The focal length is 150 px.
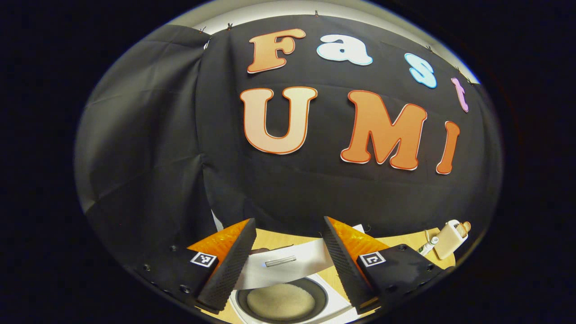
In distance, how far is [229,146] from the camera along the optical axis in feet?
2.076

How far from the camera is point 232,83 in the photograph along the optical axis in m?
0.530

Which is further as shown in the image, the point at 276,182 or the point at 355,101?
the point at 276,182

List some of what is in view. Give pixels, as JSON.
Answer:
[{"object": "dark inner pot", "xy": [281, 302]}, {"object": "toaster", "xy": [447, 234]}, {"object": "raised lid", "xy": [283, 267]}]

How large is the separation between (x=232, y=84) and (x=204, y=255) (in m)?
0.695

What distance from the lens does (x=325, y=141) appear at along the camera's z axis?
0.497 metres

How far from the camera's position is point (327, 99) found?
0.451 m

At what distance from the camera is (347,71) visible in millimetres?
398

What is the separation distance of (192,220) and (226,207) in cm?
23.4

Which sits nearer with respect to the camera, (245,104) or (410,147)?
(410,147)

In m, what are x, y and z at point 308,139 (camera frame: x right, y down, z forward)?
(0.072, -0.095, 0.511)

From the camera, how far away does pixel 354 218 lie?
21.59 inches

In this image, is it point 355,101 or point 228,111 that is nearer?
point 355,101

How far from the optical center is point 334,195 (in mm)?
545

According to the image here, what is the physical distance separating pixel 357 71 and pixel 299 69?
223mm

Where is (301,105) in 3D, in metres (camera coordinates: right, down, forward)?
(0.045, -0.234, 0.479)

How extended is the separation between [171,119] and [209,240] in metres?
0.680

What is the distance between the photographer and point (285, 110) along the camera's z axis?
0.503 meters
